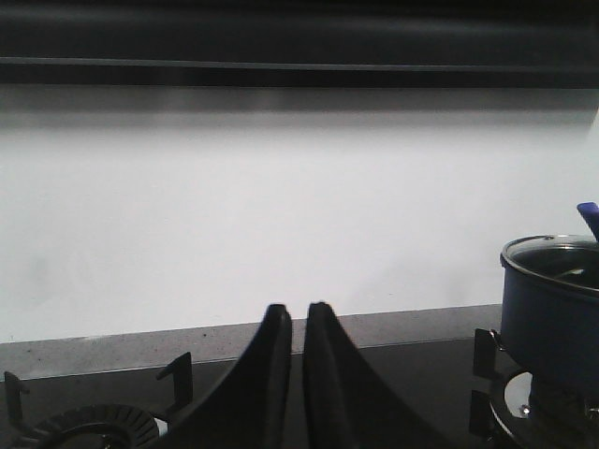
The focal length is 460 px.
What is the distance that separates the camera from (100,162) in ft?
1.78

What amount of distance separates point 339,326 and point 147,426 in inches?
13.34

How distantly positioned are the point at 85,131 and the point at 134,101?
0.07m

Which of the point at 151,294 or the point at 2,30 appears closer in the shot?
the point at 2,30

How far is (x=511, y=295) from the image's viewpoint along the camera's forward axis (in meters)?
0.40

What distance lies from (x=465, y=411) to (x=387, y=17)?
0.42 m

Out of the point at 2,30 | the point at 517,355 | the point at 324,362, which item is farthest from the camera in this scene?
the point at 2,30

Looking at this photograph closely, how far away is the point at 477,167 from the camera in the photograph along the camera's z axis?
0.63 metres

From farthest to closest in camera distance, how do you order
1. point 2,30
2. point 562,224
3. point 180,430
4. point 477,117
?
point 562,224 → point 477,117 → point 2,30 → point 180,430

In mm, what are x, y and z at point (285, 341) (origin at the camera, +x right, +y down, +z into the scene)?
(-3, 28, 95)

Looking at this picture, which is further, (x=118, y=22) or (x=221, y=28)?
(x=221, y=28)

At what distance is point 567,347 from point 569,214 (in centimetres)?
37.9

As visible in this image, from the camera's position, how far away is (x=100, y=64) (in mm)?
459

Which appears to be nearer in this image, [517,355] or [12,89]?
[517,355]

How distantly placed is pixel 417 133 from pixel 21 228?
19.69 inches

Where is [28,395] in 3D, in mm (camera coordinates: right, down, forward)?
(-270, 189, 463)

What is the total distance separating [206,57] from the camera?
0.48m

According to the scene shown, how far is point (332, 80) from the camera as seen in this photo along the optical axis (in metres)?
0.51

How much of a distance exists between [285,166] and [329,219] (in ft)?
0.31

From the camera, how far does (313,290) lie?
2.055ft

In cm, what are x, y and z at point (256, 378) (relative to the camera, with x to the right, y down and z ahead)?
(-0.7, 2.7, 7.3)

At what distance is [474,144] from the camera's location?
62.3 centimetres

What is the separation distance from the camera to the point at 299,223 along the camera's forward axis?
60.3cm
